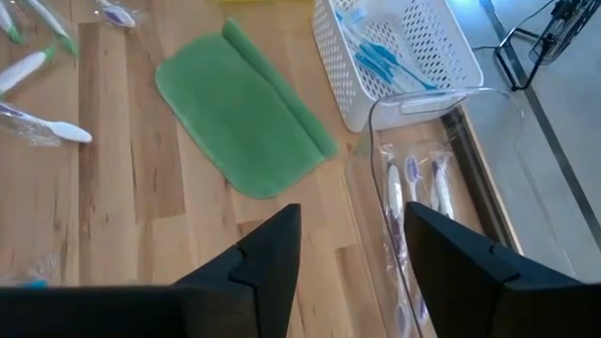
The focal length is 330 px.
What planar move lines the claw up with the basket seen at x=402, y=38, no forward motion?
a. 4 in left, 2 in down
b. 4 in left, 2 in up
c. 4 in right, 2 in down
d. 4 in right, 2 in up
d. 4 in right, 2 in up
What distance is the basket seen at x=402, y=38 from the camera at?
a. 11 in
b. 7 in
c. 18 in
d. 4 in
c. 18 in
